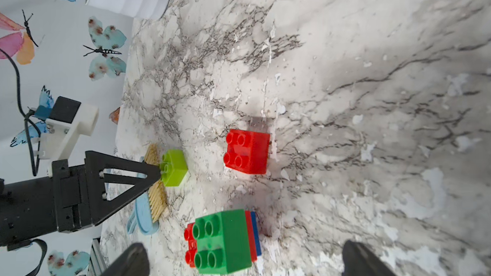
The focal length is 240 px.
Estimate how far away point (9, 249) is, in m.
0.22
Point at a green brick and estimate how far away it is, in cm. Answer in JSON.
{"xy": [221, 236], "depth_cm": 14.7}
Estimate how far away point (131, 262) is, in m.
0.09
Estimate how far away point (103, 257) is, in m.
0.56
